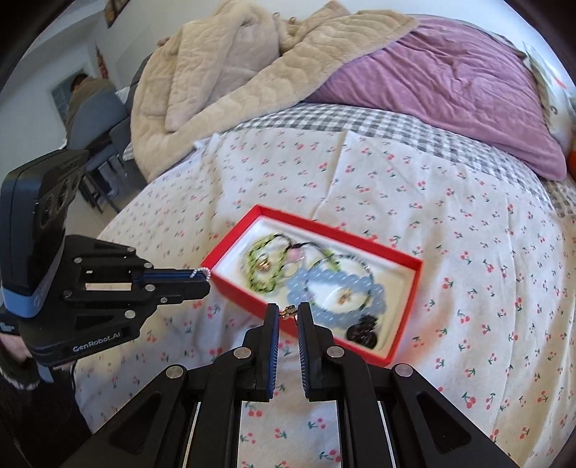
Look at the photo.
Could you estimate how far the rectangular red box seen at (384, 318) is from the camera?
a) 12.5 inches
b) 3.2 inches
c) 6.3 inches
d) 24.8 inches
c
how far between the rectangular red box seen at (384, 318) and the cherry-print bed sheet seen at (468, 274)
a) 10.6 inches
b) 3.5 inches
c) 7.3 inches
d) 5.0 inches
d
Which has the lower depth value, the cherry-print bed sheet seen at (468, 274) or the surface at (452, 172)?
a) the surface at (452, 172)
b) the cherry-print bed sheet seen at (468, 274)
b
